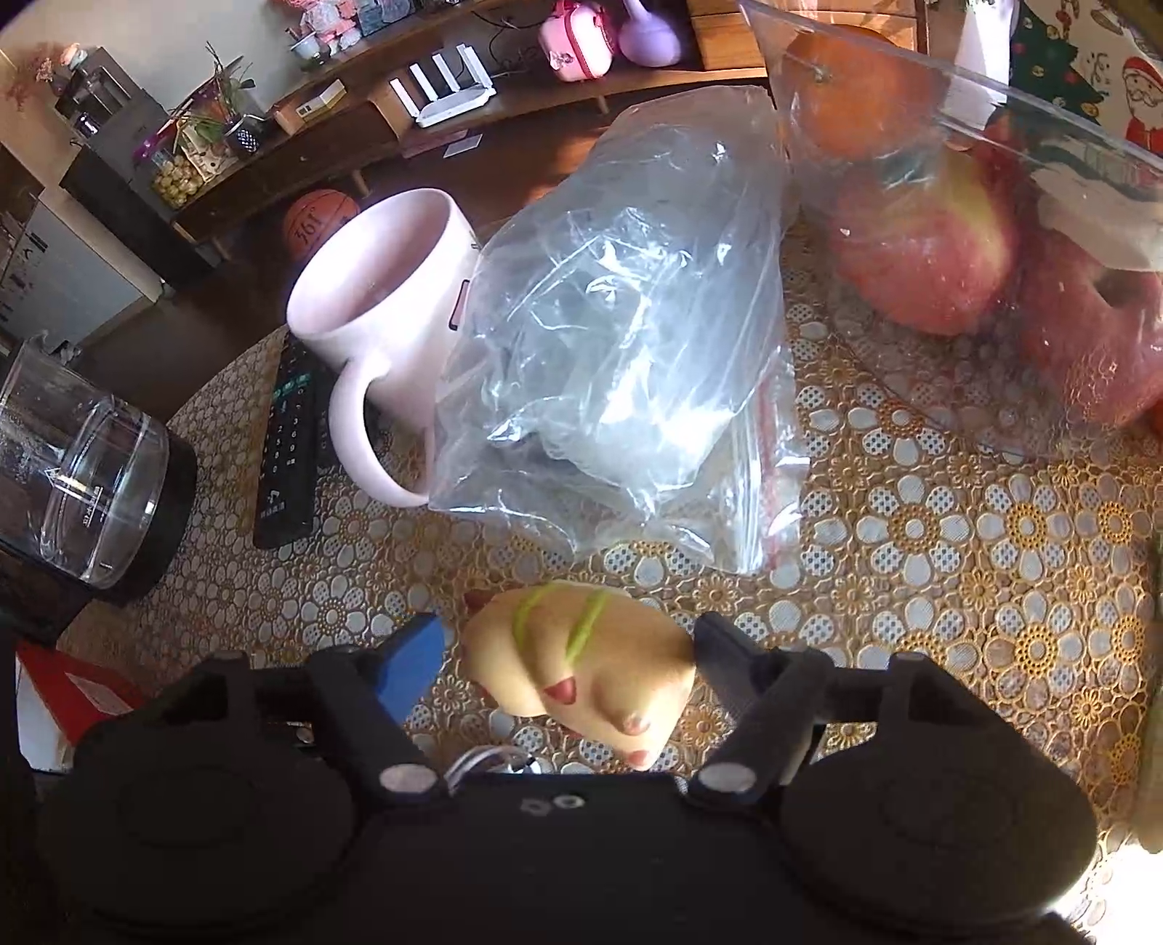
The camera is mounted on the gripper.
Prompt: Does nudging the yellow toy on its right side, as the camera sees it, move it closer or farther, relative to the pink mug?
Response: closer

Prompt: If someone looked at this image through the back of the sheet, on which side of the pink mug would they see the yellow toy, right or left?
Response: left

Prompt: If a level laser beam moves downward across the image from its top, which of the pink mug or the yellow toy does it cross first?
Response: the pink mug

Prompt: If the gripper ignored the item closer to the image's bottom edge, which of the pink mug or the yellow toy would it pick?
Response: the pink mug

